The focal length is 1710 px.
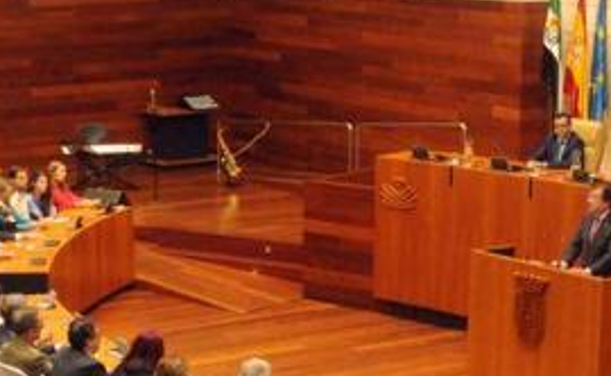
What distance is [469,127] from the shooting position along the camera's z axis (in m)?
18.4

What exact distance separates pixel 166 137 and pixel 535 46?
16.8ft

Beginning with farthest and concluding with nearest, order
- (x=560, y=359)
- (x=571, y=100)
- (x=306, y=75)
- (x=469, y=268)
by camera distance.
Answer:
1. (x=306, y=75)
2. (x=571, y=100)
3. (x=469, y=268)
4. (x=560, y=359)

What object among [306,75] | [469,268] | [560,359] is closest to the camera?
[560,359]

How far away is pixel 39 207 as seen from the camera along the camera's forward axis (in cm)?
1568

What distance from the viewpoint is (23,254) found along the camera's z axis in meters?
13.7

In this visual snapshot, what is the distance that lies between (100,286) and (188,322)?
3.82ft

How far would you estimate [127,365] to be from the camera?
9.46 metres

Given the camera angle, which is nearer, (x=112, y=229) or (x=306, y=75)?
(x=112, y=229)

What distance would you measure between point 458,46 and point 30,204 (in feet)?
17.5

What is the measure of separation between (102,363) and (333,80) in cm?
1026

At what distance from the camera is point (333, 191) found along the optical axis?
14996 mm

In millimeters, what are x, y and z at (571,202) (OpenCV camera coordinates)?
(2040, 116, 13282)

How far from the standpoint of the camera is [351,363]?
13.1 meters

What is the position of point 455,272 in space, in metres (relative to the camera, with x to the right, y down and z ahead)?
(1.23, 0.70, 14.10)

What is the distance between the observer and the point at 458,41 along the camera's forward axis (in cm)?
1841

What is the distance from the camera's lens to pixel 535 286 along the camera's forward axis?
1166 centimetres

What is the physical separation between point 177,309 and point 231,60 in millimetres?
7215

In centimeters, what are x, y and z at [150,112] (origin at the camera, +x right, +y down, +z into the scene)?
(-186, -91, 2058)

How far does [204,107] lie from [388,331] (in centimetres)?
729

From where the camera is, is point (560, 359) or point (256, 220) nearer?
point (560, 359)

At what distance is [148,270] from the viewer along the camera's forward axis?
52.8ft

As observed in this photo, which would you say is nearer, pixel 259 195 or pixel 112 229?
pixel 112 229
